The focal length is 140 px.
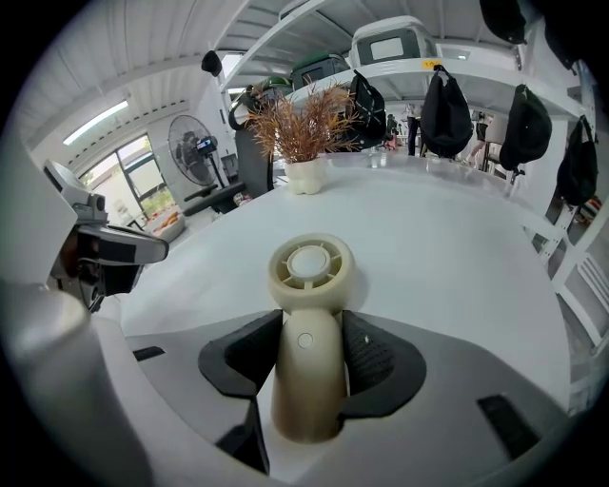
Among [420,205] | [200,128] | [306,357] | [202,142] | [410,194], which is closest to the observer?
[306,357]

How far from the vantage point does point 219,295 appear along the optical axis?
0.145 meters

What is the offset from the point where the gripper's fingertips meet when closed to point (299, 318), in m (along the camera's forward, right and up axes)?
(-0.021, -0.001, 0.004)

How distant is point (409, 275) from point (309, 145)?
1.000 ft

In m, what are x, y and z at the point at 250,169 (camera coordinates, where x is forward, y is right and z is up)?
(0.732, -0.348, 0.413)

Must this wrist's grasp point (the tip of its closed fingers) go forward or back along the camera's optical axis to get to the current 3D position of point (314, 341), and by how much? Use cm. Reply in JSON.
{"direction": "back", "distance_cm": 3.1}

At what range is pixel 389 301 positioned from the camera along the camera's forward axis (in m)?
0.110

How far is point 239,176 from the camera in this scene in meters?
0.874

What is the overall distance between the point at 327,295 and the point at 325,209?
201 millimetres

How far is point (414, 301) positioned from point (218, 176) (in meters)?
1.821

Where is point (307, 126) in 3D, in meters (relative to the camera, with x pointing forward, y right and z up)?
(0.243, -0.008, 0.232)

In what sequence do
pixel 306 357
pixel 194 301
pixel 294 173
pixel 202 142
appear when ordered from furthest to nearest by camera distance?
pixel 202 142 > pixel 294 173 > pixel 194 301 > pixel 306 357

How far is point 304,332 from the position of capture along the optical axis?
79 millimetres

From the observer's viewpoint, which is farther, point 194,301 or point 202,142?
point 202,142

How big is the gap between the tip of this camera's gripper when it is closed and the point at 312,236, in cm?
5.9

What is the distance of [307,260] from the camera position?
0.337 ft

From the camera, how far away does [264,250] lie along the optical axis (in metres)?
0.198

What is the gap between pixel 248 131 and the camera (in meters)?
0.651

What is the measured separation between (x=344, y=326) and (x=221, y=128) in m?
4.910

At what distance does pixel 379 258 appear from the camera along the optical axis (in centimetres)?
15.0

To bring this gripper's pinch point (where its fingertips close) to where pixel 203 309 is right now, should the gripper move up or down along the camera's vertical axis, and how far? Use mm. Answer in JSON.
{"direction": "down", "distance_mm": 23}

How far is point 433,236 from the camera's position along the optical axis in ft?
0.516

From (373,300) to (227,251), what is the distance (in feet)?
0.705

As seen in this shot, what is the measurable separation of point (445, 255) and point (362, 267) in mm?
103

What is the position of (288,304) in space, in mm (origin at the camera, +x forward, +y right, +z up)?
(91, -15, -42)

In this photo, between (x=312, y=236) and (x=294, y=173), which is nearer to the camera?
(x=312, y=236)

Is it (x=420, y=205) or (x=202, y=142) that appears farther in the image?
(x=202, y=142)
